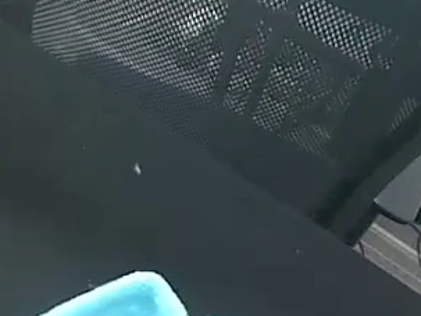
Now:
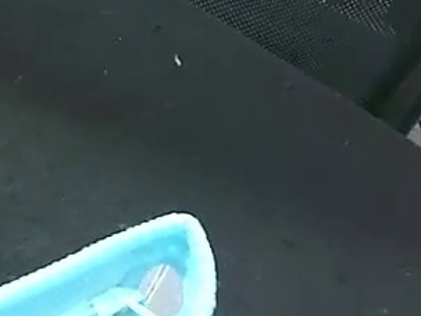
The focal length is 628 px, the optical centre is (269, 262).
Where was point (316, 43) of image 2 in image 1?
[267, 161]
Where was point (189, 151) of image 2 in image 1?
[145, 251]
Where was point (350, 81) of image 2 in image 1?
[299, 197]
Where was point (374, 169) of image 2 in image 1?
[322, 276]
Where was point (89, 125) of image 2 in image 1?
[47, 224]
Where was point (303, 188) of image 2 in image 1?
[255, 291]
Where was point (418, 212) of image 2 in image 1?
out of view
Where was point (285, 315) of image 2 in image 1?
out of view
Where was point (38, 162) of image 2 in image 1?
out of view
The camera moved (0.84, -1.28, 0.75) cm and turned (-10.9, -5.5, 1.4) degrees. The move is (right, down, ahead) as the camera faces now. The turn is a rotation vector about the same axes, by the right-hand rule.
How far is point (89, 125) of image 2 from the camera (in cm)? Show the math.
Match in image 1: (47, 224)
Lens distortion: small
Without the rotation = (47, 224) rotated by (10.9, 5.5, -1.4) degrees = (105, 109)
Disparity in x = 105 - 89 = 16 px
Pixels from centre = 105 - 269 = -164 px
Depth = (focal length × move right - pixels from centre × move ahead) / disparity = (628 × 0.84 - (-164) × 0.75) / 16 = (527.52 - (-123)) / 16 = 650.52 / 16 = 40.7 cm
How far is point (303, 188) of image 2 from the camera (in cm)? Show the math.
Match in image 1: (255, 291)
Lens distortion: small
Without the rotation = (255, 291) rotated by (10.9, 5.5, -1.4) degrees = (315, 170)
Disparity in y = 170 - 188 = -18 px
Pixels from centre = 170 - 262 = -92 px
Depth = (focal length × move down - pixels from centre × move ahead) / disparity = (628 × (-1.28) - (-92) × 0.75) / (-18) = (-803.84 - (-69)) / (-18) = -734.84 / (-18) = 40.8 cm
